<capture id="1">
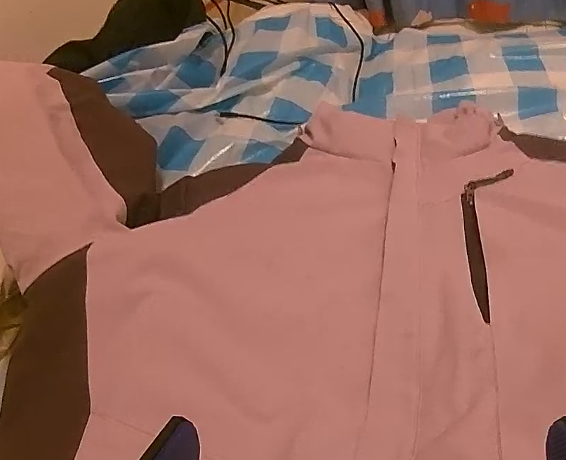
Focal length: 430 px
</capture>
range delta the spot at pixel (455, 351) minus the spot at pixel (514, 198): -8.9 cm
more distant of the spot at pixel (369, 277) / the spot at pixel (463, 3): the spot at pixel (463, 3)
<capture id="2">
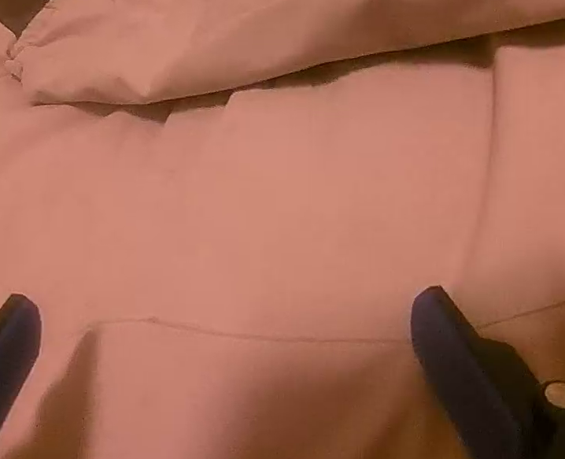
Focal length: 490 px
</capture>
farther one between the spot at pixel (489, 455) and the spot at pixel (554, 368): the spot at pixel (554, 368)
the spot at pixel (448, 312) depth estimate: 10.2 cm
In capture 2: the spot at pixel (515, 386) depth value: 8.0 cm
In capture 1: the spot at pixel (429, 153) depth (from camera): 37.8 cm
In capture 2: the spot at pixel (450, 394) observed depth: 9.5 cm
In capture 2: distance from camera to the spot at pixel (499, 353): 8.9 cm
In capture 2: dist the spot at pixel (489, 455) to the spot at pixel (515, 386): 1.4 cm
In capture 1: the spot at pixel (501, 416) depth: 16.2 cm
